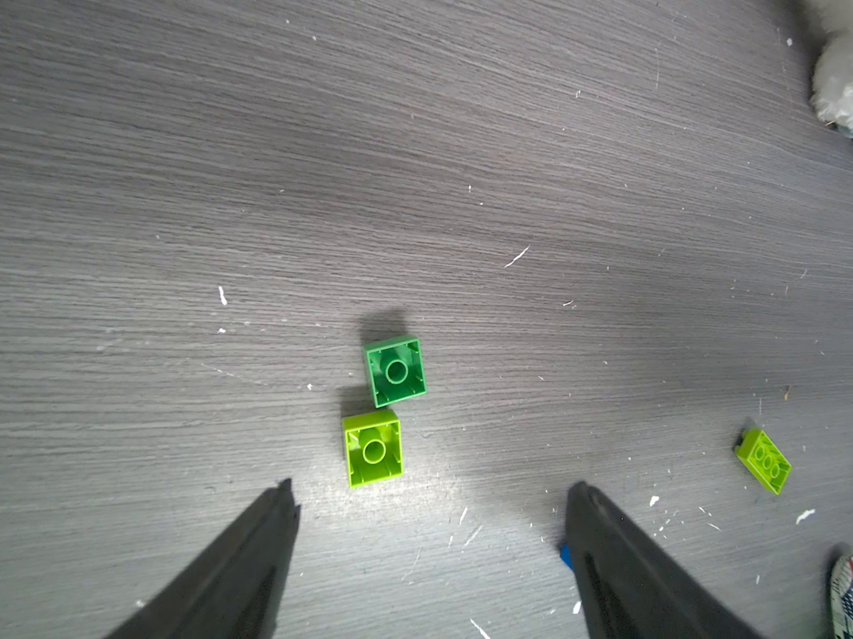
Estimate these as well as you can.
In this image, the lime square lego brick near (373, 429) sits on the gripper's left.
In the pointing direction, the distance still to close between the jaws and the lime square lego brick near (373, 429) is 10 cm.
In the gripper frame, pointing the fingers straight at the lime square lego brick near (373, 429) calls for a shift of 3 cm left and 7 cm down.
